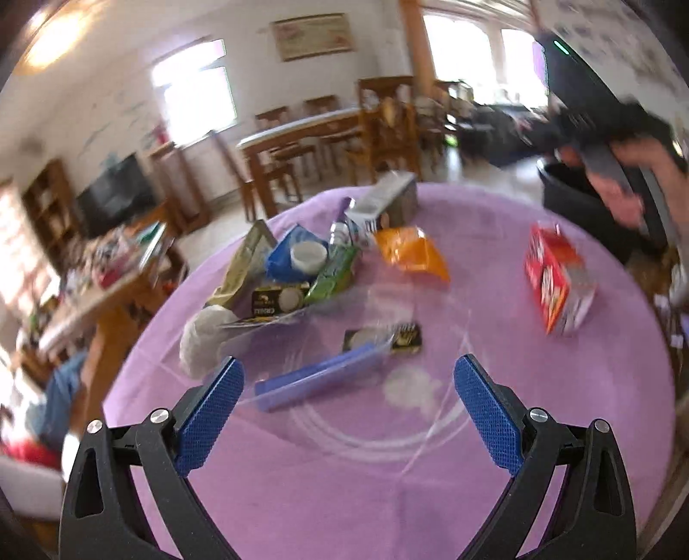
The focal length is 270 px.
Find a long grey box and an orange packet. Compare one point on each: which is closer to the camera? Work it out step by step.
Long grey box: at (387, 198), depth ≈ 28.2 cm
Orange packet: at (413, 254), depth ≈ 23.3 cm
Comparison: 23.3 < 28.2
Closer: orange packet
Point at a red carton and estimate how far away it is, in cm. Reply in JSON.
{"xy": [556, 284], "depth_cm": 14.9}
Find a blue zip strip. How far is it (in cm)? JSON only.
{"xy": [319, 378], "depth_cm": 17.3}
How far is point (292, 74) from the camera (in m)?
2.424
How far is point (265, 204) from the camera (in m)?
1.861
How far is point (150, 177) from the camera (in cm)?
225.4
